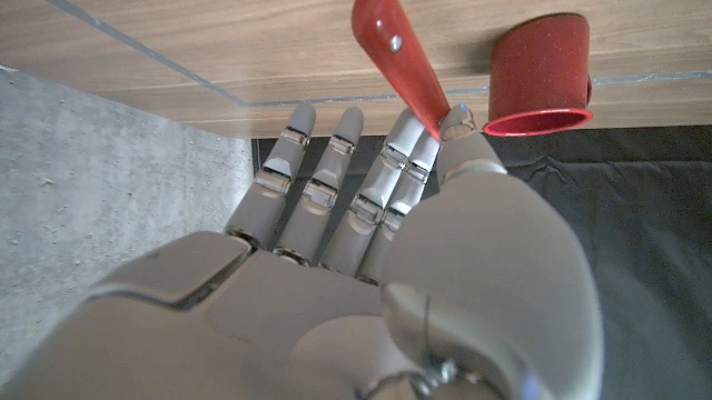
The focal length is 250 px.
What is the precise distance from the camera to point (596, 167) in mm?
592

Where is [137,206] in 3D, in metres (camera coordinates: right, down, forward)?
(-0.442, -0.005, 0.489)

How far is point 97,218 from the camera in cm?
42.7

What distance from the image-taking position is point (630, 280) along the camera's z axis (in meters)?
0.578

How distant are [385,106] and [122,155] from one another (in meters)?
0.499

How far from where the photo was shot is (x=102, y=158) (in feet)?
1.432

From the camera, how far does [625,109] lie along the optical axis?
0.390 meters

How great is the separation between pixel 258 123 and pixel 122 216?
31.9cm

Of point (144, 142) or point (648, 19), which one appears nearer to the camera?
point (648, 19)

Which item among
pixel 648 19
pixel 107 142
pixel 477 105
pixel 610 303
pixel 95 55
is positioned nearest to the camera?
pixel 648 19

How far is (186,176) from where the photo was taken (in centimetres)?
59.7

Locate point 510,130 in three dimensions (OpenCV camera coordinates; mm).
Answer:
(160, -77, 264)

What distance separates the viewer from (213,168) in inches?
26.56

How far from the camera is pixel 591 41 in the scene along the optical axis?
0.735 ft

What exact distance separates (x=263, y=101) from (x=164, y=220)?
0.403 metres

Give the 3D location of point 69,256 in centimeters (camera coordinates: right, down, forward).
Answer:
(-46.2, 6.9, 39.2)

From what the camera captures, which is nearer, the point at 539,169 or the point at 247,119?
the point at 247,119

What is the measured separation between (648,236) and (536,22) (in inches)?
26.55

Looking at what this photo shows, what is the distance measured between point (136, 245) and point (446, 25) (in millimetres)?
619

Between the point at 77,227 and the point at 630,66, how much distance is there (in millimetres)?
782

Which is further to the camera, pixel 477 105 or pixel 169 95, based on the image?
pixel 477 105

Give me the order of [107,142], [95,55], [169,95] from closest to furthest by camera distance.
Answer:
[95,55] < [169,95] < [107,142]

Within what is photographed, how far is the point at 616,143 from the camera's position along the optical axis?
1.923 ft
